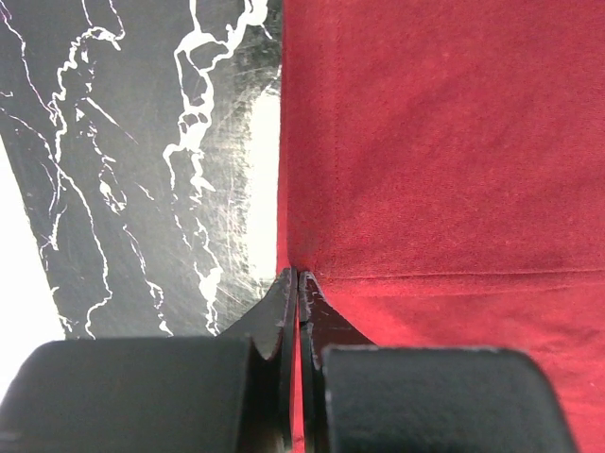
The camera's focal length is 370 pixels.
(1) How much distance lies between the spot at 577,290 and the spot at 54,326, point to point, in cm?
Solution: around 33.3 centimeters
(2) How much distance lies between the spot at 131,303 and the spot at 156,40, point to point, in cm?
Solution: around 16.6 centimeters
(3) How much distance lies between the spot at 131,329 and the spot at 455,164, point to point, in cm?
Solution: around 23.6 centimeters
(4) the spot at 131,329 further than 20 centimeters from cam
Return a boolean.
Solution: true
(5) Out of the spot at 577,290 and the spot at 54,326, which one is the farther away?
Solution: the spot at 54,326
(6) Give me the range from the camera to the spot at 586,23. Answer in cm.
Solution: around 15.0 centimeters
